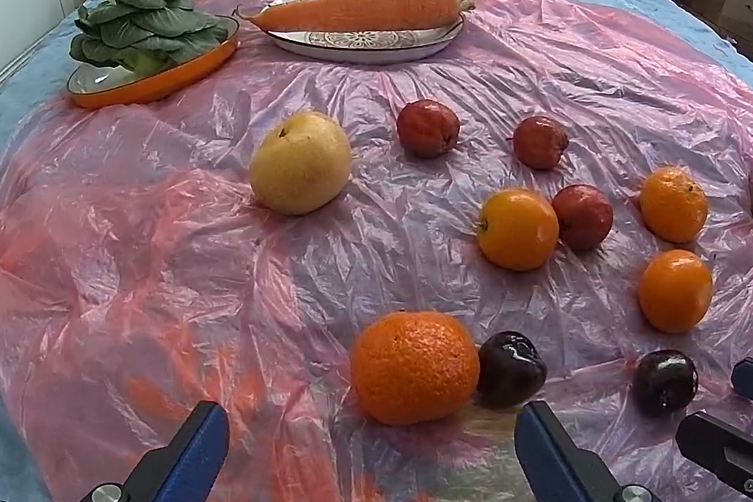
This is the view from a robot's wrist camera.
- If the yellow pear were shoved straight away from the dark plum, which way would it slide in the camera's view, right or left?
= left
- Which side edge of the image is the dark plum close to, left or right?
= right
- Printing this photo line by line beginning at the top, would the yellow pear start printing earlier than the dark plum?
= yes
